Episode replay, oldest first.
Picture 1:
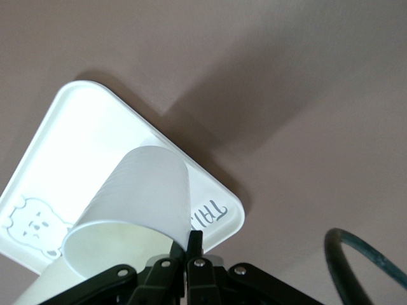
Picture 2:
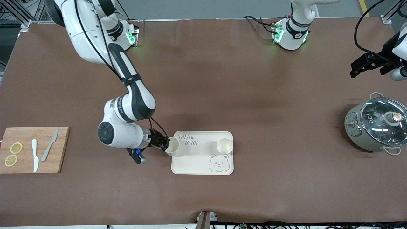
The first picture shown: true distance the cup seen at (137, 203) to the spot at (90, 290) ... 47 millimeters
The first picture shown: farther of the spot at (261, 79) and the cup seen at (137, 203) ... the spot at (261, 79)
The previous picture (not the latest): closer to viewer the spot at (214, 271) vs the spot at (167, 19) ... the spot at (214, 271)
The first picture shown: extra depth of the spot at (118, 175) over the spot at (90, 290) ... 63 millimeters
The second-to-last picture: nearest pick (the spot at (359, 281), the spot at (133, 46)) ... the spot at (133, 46)
